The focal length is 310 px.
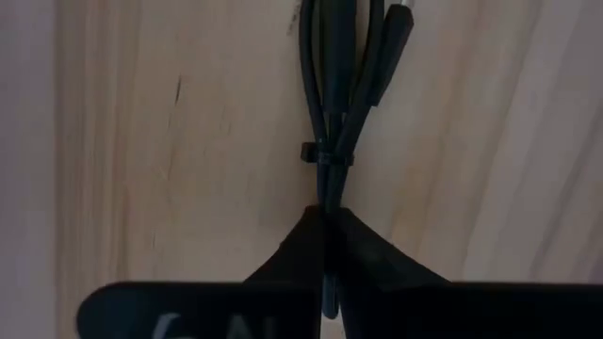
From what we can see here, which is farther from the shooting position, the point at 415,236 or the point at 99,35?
the point at 415,236

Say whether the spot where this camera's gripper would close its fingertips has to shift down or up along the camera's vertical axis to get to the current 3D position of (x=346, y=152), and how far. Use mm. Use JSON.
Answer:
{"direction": "up", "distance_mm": 25}

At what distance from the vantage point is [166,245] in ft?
0.313

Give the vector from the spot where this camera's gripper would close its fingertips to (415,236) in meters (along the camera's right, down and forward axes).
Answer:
(0.028, 0.003, -0.008)

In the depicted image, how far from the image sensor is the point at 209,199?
0.093 metres

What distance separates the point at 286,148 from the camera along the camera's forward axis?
0.091 m

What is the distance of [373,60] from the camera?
0.081m

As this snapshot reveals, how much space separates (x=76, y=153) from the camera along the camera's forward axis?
0.086m

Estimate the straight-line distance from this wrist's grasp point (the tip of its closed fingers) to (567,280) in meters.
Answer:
0.090

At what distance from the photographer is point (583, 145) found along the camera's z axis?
98 millimetres

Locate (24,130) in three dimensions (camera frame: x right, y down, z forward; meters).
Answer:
(-0.077, -0.012, 0.084)

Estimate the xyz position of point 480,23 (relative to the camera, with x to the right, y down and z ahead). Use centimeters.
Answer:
(5.0, -4.2, 8.6)

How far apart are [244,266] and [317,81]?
2.47 inches

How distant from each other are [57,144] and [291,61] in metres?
0.070

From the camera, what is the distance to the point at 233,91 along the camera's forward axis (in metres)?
0.085

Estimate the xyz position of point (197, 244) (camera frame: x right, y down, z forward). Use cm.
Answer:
(-3.4, 2.3, 9.6)

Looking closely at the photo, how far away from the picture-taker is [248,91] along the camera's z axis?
0.086 m

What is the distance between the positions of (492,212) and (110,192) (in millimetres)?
122

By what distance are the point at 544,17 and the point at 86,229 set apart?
149 millimetres

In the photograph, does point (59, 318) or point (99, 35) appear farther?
point (59, 318)

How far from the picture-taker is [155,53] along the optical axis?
8.1 centimetres

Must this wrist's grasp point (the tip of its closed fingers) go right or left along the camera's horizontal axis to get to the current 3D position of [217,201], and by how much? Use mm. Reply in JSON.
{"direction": "left", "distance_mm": 37}

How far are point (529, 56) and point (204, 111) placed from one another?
0.096 m
